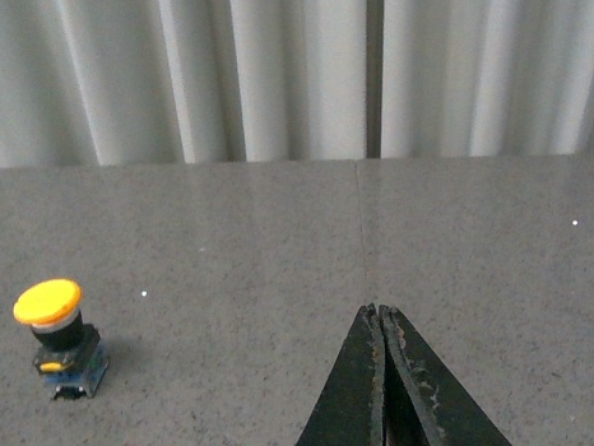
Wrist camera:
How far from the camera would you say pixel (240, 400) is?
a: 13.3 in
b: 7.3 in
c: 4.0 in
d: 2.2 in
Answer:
a
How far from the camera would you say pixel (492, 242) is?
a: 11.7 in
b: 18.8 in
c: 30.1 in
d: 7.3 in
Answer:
b
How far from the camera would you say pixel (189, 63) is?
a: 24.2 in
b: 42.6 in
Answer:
a
